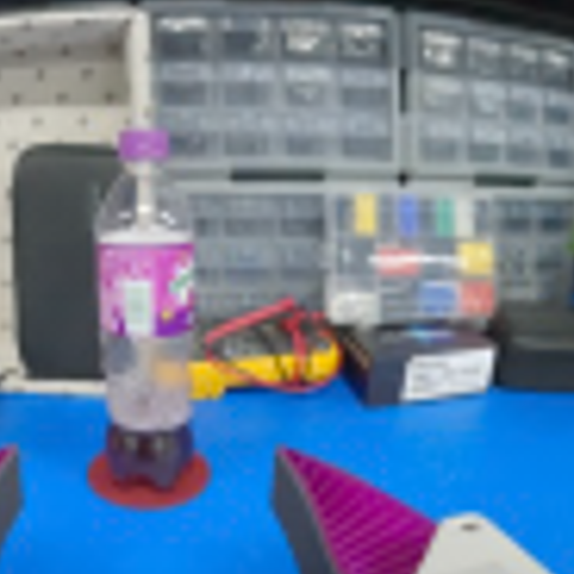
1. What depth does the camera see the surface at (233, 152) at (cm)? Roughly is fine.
54 centimetres
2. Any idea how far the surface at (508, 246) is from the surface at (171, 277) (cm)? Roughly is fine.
47 centimetres
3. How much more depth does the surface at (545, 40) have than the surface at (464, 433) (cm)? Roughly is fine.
13 centimetres
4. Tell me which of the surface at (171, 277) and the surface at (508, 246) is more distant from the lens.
The surface at (508, 246)
